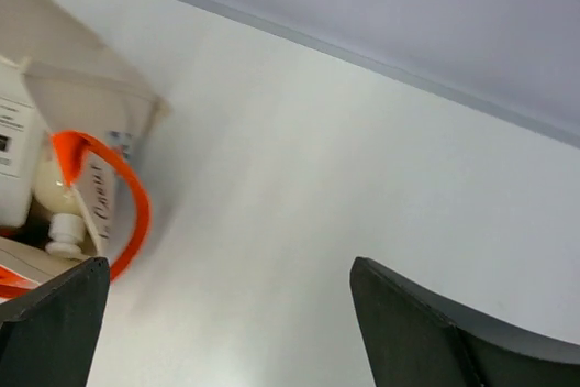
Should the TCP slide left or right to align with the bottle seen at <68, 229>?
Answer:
left
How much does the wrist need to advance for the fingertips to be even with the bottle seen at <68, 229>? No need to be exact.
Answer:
17 centimetres
